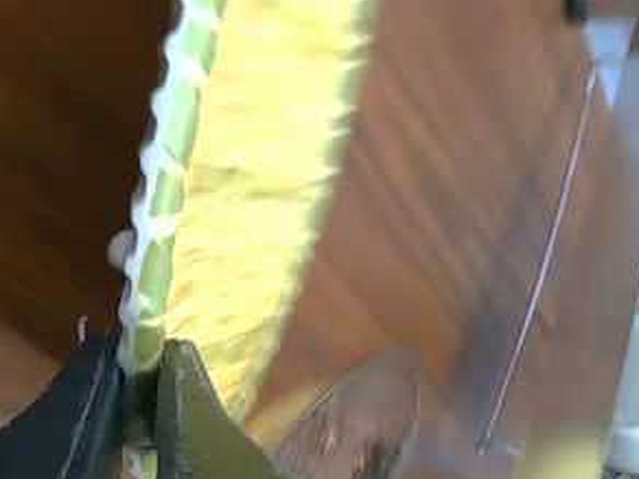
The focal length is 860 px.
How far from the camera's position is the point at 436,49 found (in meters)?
0.346

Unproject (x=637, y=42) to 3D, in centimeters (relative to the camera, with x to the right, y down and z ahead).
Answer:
(15.4, -9.7, 44.2)

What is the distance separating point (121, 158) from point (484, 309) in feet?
0.783

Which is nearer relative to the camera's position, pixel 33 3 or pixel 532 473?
pixel 33 3

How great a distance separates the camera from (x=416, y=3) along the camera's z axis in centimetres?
32.8

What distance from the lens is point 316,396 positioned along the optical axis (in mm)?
304

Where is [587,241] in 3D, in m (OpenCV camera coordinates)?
(0.113, 0.001, 0.386)

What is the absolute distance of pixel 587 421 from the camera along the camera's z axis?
335 mm

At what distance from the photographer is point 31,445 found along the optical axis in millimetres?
92

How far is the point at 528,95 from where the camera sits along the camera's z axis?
423mm

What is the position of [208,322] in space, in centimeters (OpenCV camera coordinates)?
(-2.3, 1.7, 17.5)

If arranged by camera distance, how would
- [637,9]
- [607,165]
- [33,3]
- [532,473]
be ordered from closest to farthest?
[33,3]
[532,473]
[607,165]
[637,9]

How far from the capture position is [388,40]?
31.5 centimetres

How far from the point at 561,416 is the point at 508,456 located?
1.06 inches

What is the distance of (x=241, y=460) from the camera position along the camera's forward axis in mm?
91

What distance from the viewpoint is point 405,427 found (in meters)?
0.361

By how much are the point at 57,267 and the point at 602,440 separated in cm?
21.7

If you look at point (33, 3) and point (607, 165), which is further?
point (607, 165)

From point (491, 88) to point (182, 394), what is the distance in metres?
0.306

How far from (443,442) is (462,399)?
0.024m

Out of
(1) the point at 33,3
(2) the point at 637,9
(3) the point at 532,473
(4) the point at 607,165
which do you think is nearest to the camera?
(1) the point at 33,3

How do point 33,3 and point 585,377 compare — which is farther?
point 585,377

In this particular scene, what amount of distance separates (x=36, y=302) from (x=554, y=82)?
0.327 m
